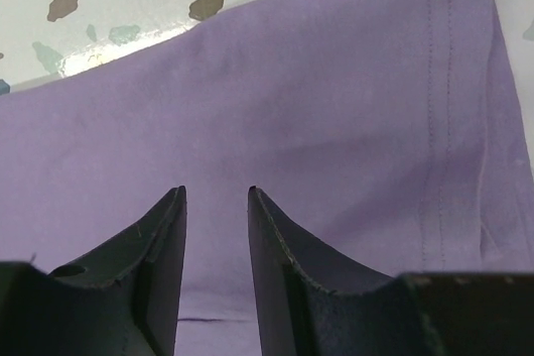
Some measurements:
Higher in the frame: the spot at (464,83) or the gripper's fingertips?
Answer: The spot at (464,83).
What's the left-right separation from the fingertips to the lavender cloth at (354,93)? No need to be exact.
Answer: 0.06 m to the right.
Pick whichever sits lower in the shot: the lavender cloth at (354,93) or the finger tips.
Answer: The finger tips.
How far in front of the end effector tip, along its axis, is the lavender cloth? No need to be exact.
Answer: About 0.04 m.
